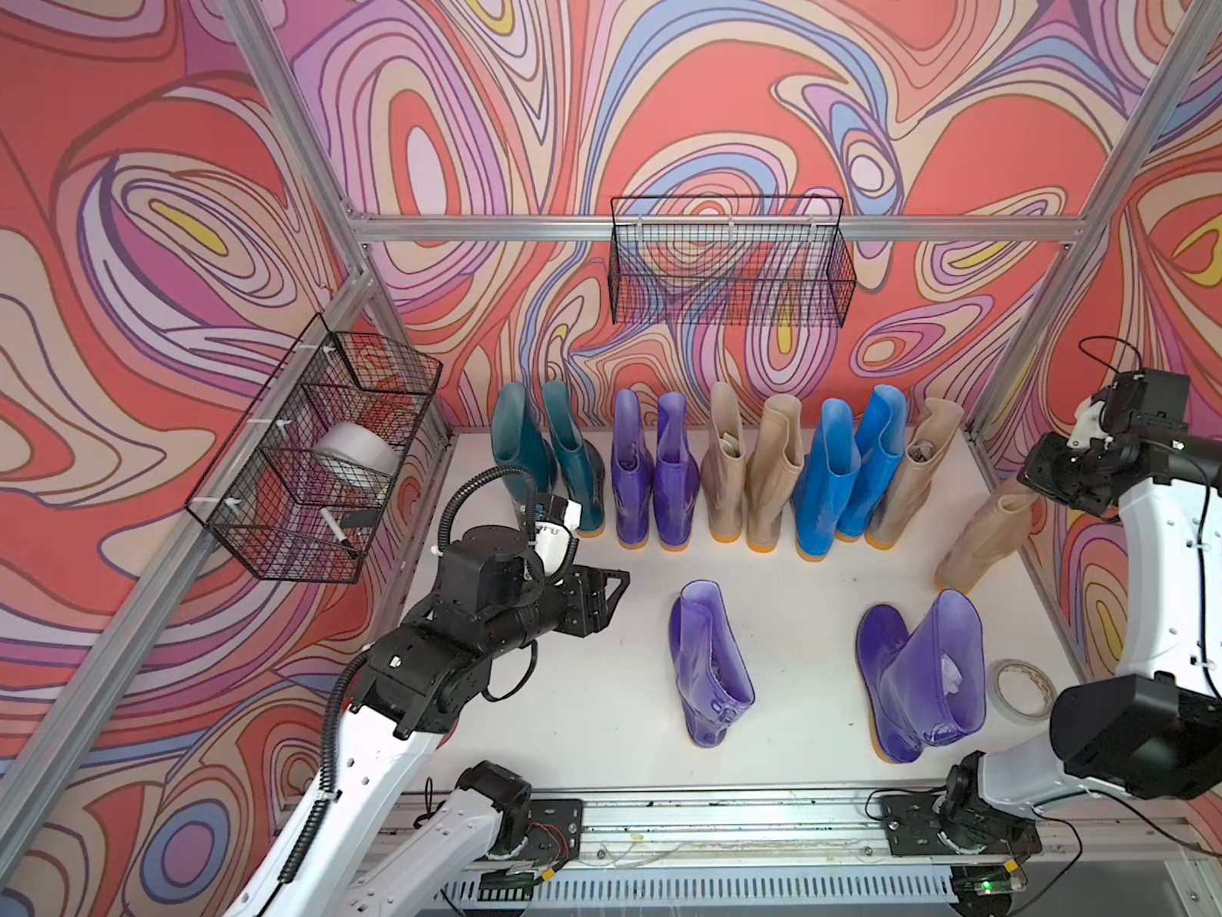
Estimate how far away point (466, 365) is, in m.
1.14
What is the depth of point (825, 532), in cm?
95.6
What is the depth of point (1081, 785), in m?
0.51
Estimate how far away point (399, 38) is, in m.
0.74
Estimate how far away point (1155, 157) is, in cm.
79.7
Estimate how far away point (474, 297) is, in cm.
102.2
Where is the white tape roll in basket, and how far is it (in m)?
(350, 442), 0.756 m
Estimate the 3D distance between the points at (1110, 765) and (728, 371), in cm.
88.7
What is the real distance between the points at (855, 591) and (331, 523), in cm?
82.4
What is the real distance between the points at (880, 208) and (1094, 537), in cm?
63.9
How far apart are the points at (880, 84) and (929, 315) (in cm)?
40.4
